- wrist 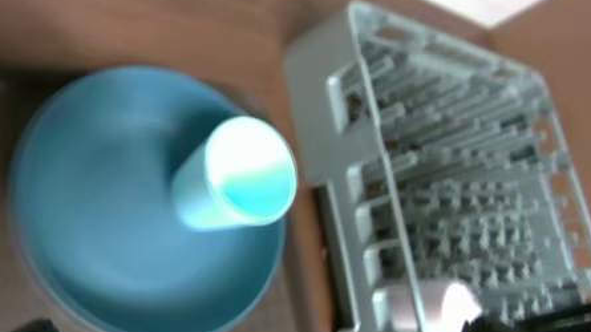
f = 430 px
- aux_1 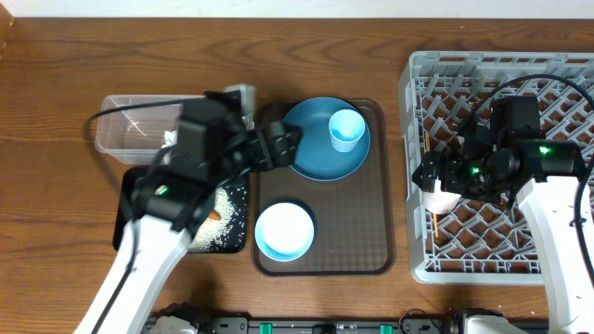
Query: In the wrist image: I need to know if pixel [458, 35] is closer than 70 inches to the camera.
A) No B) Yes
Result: B
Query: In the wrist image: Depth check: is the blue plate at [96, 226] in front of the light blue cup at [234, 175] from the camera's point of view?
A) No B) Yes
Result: B
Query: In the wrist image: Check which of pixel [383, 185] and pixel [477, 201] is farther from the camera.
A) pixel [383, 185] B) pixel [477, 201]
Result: B
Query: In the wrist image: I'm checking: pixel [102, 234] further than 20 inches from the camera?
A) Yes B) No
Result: B
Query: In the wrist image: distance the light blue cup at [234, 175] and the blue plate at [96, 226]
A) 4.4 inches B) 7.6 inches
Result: A
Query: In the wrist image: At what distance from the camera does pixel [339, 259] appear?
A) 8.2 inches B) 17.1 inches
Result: B
